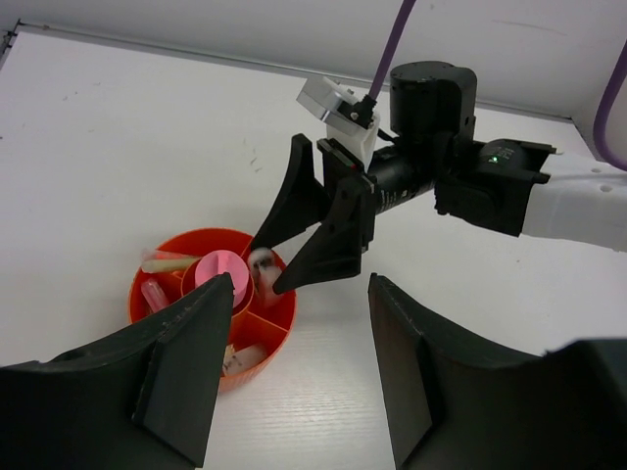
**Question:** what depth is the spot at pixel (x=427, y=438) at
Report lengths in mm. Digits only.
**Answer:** 74

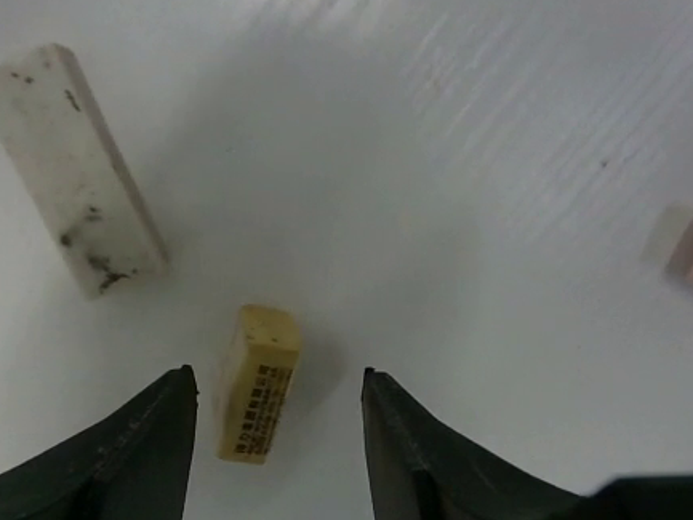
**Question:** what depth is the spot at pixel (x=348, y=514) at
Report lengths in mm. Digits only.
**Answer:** 174

